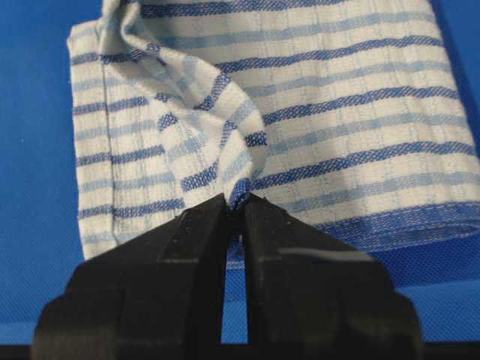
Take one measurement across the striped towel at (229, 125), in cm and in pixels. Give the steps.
Actual span ≈ 17.7 cm
Endpoints: (75, 129), (465, 119)
Span in pixels = sqrt((465 - 75)^2 + (129 - 119)^2) = 390 px
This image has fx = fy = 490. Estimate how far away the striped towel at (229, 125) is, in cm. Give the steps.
Depth = focal length * actual span / span in pixels = 490 * 17.7 / 390 = 22.2 cm
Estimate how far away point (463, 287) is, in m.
0.201
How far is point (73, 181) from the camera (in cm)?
24.1
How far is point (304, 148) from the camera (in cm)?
20.8
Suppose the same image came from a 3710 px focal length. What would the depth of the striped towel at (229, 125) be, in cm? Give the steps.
Depth = focal length * actual span / span in pixels = 3710 * 17.7 / 390 = 168.4 cm
